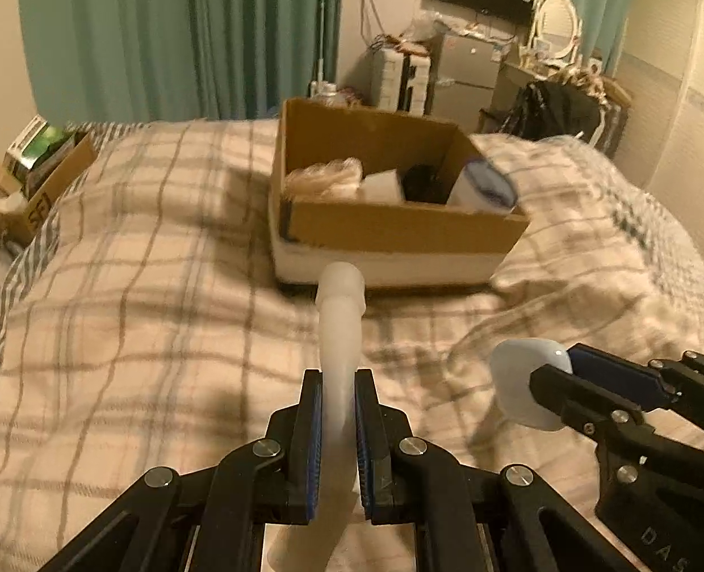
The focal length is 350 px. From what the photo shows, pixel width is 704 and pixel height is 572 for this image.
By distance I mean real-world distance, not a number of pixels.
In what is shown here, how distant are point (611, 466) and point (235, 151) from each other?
445 millimetres

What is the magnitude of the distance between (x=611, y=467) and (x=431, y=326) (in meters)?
0.245

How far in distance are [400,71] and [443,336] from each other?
179.6 centimetres

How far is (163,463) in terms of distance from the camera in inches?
5.49

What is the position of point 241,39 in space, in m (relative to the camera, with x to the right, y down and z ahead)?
(-0.682, -1.579, 1.736)

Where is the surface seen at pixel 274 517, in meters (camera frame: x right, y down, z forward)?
(-0.016, 0.050, 0.062)

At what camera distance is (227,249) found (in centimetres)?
28.9

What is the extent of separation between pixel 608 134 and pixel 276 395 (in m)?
2.864

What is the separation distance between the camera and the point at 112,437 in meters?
0.141

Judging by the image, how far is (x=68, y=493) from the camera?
108 millimetres

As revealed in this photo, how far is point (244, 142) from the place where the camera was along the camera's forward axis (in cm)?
41.2

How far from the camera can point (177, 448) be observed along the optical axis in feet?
0.486

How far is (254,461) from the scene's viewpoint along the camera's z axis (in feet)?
0.233

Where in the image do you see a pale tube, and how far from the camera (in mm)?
(340, 358), 119 mm

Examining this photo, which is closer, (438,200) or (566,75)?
(438,200)

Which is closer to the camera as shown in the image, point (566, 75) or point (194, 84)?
point (566, 75)

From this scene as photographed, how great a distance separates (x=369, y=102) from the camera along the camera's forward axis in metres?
1.931

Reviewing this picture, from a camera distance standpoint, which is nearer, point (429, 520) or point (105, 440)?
point (429, 520)
